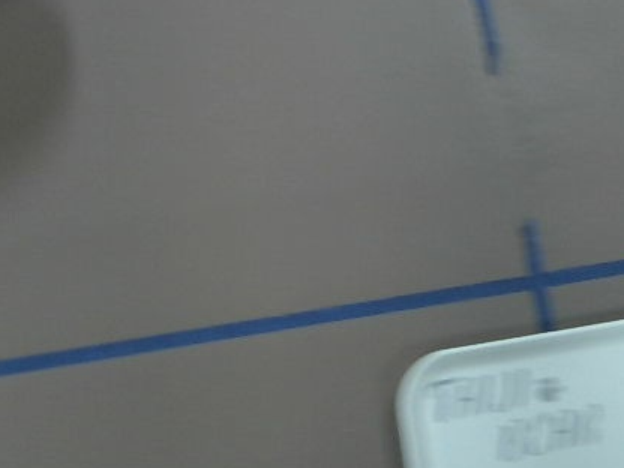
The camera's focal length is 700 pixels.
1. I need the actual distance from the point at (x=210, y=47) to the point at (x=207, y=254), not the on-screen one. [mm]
~142 mm.
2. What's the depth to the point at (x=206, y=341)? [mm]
~429 mm.
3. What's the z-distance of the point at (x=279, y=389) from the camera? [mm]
~423 mm.
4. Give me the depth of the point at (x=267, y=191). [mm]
~450 mm.
